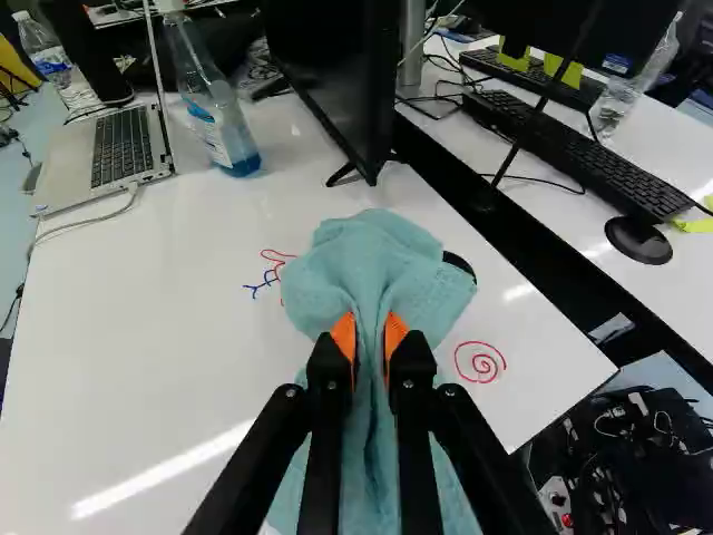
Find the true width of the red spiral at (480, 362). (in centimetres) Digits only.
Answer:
5.6
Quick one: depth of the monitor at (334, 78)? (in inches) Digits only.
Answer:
14.1
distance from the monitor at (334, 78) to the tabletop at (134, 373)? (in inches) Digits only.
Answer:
16.9
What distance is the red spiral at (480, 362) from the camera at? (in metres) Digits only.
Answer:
0.283
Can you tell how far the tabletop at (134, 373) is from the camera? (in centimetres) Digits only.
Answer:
27.6
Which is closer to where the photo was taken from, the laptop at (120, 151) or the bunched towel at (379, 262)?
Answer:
bunched towel
